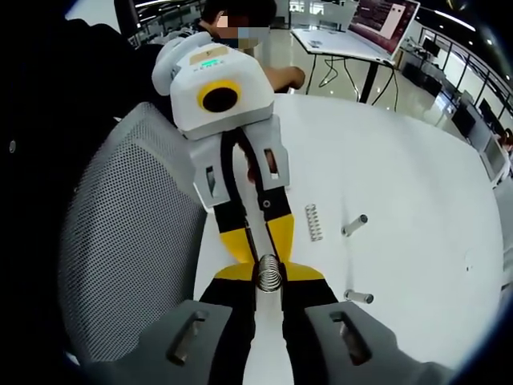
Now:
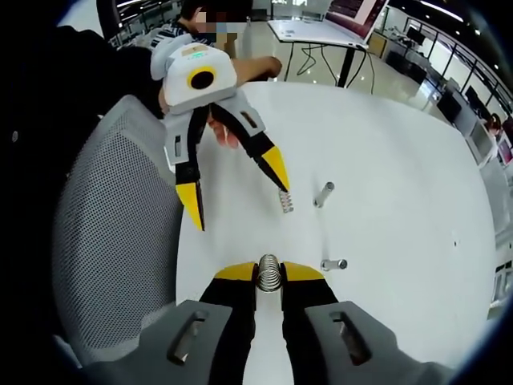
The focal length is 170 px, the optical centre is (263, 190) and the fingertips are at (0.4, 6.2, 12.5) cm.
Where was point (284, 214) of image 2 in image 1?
[312, 242]
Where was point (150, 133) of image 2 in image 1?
[169, 144]
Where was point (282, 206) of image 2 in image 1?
[311, 234]
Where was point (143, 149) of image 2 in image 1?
[161, 161]
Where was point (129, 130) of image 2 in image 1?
[145, 141]
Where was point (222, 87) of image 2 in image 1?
[248, 109]
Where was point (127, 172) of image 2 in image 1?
[142, 185]
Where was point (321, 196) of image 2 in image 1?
[350, 225]
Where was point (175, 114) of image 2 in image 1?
[194, 140]
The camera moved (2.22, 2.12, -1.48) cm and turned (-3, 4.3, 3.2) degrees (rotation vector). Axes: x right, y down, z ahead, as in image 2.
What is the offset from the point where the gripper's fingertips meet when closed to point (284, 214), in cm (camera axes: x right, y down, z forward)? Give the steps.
In image 1: (312, 242)
Lens distortion: too large to triangulate
Depth ≈ 24.1 cm
Right of the camera = (x - centre x) · depth / focal length = (284 - 263) · 24.1 / 170 = 3.0 cm
Down from the camera = (y - centre y) · depth / focal length = (214 - 190) · 24.1 / 170 = 3.4 cm
Offset = (right, down, depth) - fingertips = (3.0, 3.4, 24.1) - (0.4, 6.2, 12.5) = (2.6, -2.8, 11.6) cm
Would closing now pinch that exact spot? no
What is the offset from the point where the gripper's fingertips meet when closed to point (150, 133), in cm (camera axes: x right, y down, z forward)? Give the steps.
In image 1: (169, 144)
Lens distortion: too large to triangulate
Depth ≈ 21.2 cm
Right of the camera ≈ -17.6 cm
Down from the camera ≈ -8.8 cm
Offset = (right, down, depth) - fingertips = (-17.6, -8.8, 21.2) - (0.4, 6.2, 12.5) = (-18.0, -15.0, 8.7) cm
Would closing now pinch that exact spot? no
